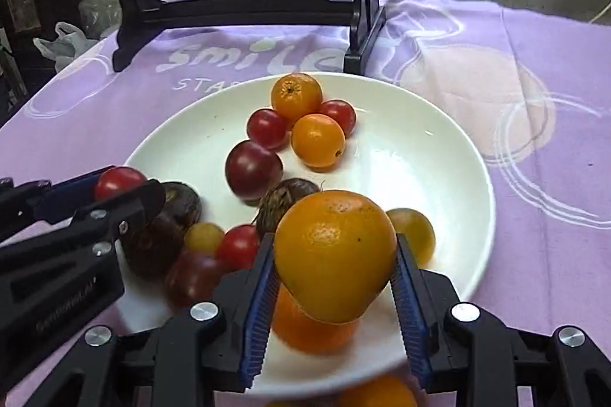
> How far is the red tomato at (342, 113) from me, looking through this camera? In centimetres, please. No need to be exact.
It's 28 cm away.
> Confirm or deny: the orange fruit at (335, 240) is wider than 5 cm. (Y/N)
N
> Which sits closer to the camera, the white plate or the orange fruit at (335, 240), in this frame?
Looks like the orange fruit.
